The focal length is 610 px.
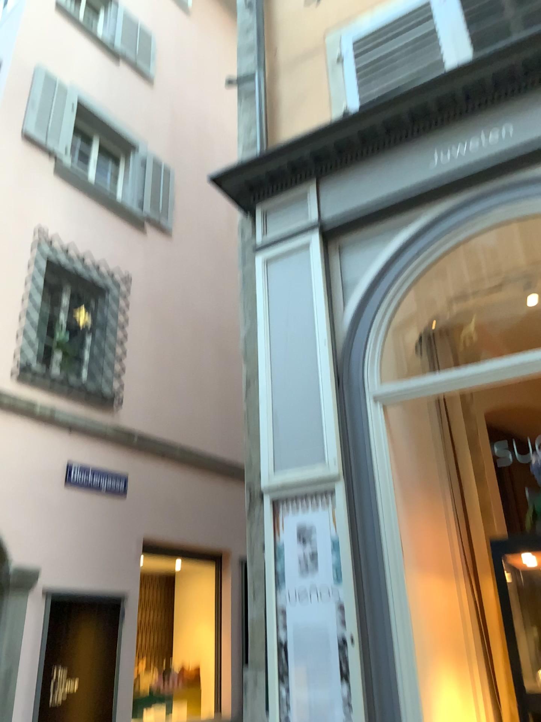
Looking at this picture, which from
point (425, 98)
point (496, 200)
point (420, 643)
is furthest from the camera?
point (425, 98)

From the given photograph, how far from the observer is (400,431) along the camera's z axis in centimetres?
365

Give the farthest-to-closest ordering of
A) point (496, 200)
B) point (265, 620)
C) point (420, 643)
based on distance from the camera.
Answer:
point (496, 200)
point (265, 620)
point (420, 643)

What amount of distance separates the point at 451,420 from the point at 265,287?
1.56 meters

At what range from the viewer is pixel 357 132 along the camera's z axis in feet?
13.2

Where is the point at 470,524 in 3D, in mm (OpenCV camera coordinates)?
(1318, 1119, 3965)

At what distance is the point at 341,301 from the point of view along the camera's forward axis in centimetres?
384

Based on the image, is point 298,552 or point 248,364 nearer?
point 298,552

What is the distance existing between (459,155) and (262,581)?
2792 mm

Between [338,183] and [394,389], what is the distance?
155cm

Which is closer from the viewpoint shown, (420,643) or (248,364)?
(420,643)

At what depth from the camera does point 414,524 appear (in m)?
3.43

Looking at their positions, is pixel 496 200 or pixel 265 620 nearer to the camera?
pixel 265 620

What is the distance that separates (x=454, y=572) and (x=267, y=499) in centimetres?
128

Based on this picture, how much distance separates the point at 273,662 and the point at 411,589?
0.82m

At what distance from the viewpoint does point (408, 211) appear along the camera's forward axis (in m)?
3.87

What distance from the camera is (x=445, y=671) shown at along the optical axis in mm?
3469

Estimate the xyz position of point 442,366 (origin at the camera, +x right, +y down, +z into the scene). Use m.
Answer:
(1.28, 0.10, 4.47)

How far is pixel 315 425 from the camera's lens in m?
3.54

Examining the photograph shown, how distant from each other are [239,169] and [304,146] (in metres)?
0.51

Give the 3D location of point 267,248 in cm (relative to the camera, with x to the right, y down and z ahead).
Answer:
(-1, -74, 427)

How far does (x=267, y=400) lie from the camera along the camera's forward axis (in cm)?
377

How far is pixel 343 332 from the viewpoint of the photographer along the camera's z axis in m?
3.73
